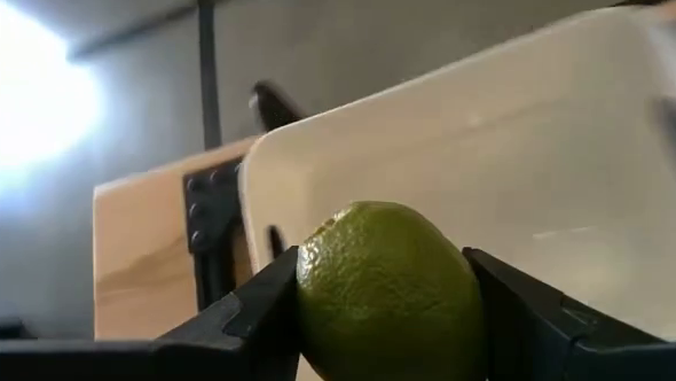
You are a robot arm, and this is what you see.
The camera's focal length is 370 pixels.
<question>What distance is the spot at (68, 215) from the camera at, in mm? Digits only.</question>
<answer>1516</answer>
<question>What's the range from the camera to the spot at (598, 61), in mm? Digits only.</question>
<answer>211</answer>
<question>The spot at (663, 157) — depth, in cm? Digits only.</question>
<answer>20.6</answer>
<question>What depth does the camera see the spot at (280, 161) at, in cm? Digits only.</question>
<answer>21.7</answer>
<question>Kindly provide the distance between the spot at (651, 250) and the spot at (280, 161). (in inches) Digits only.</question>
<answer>8.5</answer>
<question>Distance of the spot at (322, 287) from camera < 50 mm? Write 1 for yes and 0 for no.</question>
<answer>0</answer>
